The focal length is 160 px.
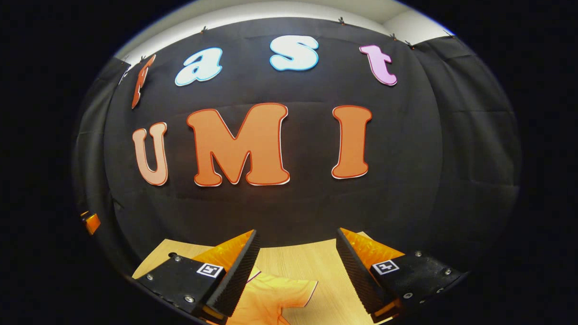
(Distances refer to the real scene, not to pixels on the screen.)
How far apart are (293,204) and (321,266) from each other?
11.96 inches

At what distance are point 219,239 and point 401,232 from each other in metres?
0.93

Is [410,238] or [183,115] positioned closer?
[183,115]

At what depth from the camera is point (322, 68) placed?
45.0 cm

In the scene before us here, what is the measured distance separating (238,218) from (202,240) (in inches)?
11.05

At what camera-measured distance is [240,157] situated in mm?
494

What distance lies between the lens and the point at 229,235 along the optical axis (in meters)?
0.56

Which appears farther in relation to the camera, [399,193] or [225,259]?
[399,193]

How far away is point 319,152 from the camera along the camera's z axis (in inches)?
20.07

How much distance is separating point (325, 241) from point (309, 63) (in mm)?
844

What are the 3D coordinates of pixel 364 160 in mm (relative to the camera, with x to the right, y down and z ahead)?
(284, -10, 527)

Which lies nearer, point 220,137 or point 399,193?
point 220,137

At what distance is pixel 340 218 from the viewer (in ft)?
1.90

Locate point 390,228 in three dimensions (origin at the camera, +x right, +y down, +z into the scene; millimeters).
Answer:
(550, 404, 628)

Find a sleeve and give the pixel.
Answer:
[293, 287]

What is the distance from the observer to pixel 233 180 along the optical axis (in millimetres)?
511

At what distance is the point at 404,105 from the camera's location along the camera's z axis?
49.2 cm

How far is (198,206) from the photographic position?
52.8cm
